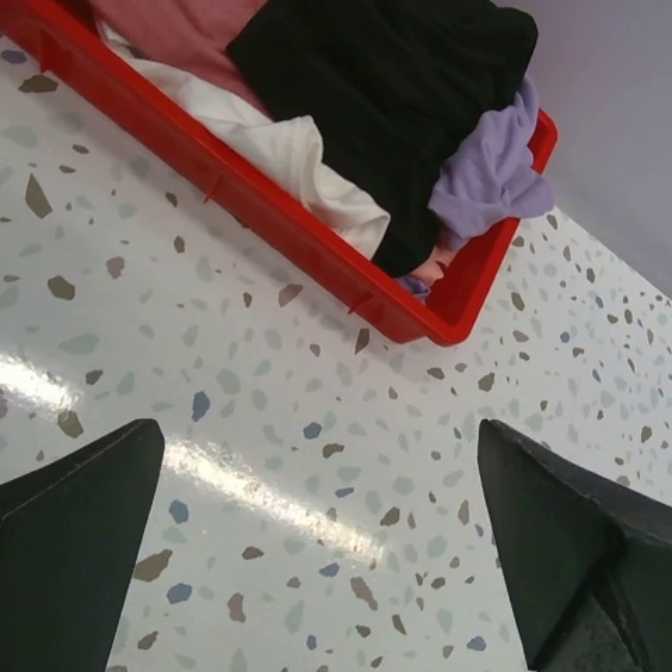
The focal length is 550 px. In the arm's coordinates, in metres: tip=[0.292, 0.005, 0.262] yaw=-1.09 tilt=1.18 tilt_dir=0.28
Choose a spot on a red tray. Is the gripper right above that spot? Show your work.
Red tray: at (53, 28)
Where the gripper would land: (166, 474)
Error right in the picture ≈ -0.104 m
Error up in the picture ≈ 0.265 m
Picture right, in the arm's axes = (cos(yaw), sin(yaw)) = (cos(-1.09), sin(-1.09)) = (0.462, -0.887)
Picture up, in the arm's axes = (-sin(yaw), cos(yaw)) = (0.887, 0.462)
Move = error right × picture right + error up × picture up = -0.104 × (0.462, -0.887) + 0.265 × (0.887, 0.462) = (0.187, 0.215) m
New position = tip + move = (0.292, 0.005) + (0.187, 0.215) = (0.479, 0.220) m
Length of the move = √(0.187² + 0.215²) = 0.285 m
Lined up (within 0.02 m)? 0.285 ≥ 0.02, so no
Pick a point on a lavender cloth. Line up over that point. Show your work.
Lavender cloth: at (486, 185)
Where the gripper would land: (166, 474)
Error right in the picture ≈ 0.198 m
Error up in the picture ≈ 0.213 m
Picture right, in the arm's axes = (cos(yaw), sin(yaw)) = (cos(-1.09), sin(-1.09)) = (0.462, -0.887)
Picture up, in the arm's axes = (-sin(yaw), cos(yaw)) = (0.887, 0.462)
Move = error right × picture right + error up × picture up = 0.198 × (0.462, -0.887) + 0.213 × (0.887, 0.462) = (0.280, -0.077) m
New position = tip + move = (0.292, 0.005) + (0.280, -0.077) = (0.572, -0.072) m
Length of the move = √(0.280² + (-0.077)²) = 0.290 m
Already lined up (within 0.02 m)? 0.290 ≥ 0.02, so no
